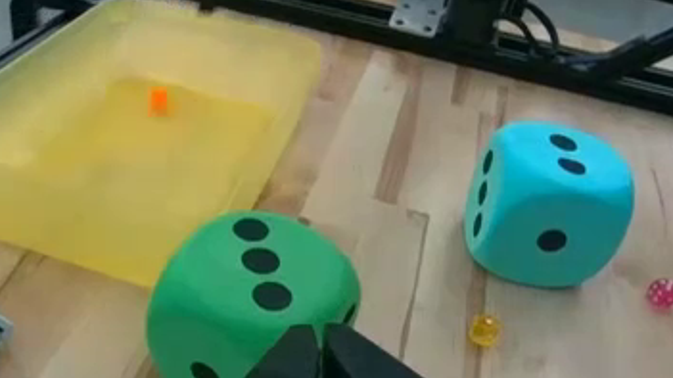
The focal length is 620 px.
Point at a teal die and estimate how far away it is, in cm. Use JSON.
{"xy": [547, 202], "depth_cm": 35.7}
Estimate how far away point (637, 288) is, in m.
0.41
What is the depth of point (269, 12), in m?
0.68
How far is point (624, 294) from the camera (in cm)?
40.5
